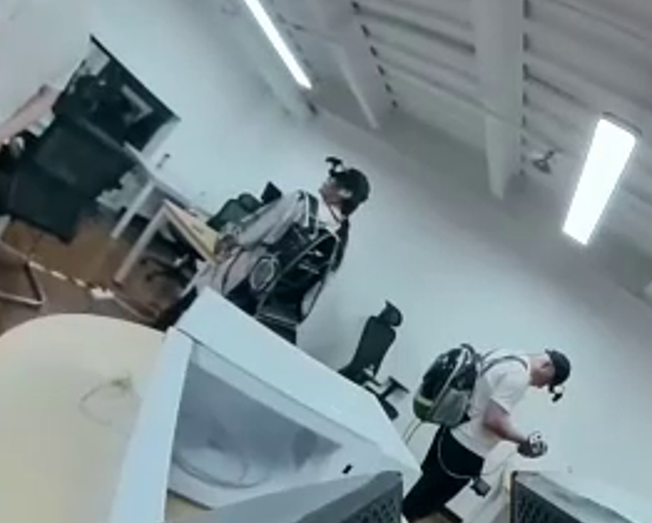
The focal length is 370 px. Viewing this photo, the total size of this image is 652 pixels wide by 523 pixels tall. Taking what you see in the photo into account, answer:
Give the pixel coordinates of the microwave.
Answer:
[250,407]

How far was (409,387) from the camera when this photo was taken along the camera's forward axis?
3197 mm

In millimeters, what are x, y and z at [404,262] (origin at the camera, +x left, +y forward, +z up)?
(-742, 3603, -7)

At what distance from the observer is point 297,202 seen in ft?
5.810

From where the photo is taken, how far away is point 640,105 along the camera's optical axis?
1.591m

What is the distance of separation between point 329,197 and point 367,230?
2010mm

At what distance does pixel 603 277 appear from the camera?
8.849 ft

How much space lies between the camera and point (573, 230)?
2142mm

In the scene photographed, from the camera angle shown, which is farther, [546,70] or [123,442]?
[546,70]

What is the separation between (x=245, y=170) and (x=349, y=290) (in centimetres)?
220.3

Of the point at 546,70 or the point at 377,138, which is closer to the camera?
the point at 546,70

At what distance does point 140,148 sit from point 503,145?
158.98 inches

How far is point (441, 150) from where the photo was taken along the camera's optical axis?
382.4 cm

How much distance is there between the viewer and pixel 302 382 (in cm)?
65.1

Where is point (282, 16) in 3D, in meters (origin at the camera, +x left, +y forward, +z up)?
(0.587, 3.770, 2.536)

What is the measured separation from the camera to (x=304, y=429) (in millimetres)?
752

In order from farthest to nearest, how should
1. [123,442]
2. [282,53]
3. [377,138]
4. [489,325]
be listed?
[377,138] → [282,53] → [489,325] → [123,442]

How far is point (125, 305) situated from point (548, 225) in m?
3.654
